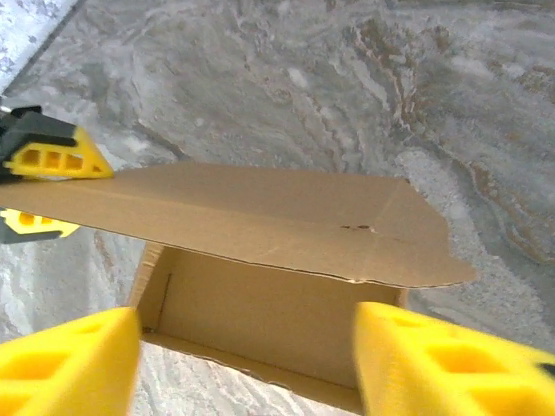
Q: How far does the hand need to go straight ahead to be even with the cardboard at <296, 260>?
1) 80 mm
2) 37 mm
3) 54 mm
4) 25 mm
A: 2
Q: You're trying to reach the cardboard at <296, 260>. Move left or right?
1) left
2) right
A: 2
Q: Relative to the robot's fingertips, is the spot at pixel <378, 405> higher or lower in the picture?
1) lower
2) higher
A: 1
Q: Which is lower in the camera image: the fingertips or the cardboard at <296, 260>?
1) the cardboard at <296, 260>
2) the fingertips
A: 2
